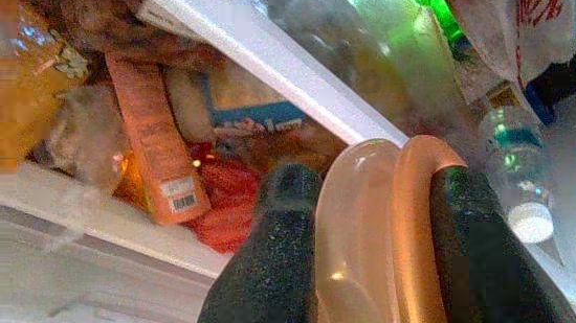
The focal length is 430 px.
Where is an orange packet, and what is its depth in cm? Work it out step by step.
Location: (178, 199)
Endpoints: (131, 143), (175, 127)
Span in pixels = √((175 − 131)² + (143 − 127)²) = 47 px
Actual span ≈ 3.5 cm
Distance from the camera = focal length × actual span / span in pixels = 430 × 3.5 / 47 = 32.0 cm
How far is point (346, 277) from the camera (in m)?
0.076
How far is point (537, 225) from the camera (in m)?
0.311
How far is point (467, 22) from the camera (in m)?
0.363
